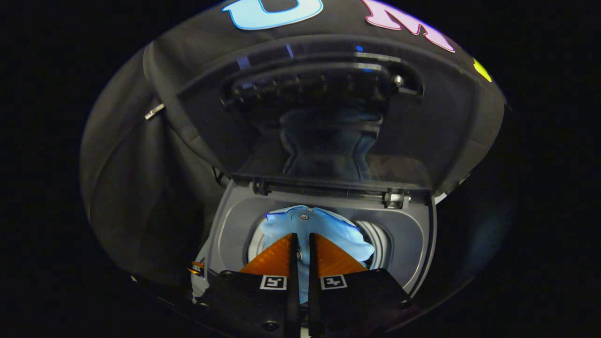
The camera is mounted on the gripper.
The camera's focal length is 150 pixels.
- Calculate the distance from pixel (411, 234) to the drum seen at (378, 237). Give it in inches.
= 3.0
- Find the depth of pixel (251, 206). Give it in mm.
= 289
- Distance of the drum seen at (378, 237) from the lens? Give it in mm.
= 237
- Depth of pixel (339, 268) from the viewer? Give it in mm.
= 78
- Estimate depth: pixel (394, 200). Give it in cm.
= 19.8
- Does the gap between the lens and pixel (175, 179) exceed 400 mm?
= yep
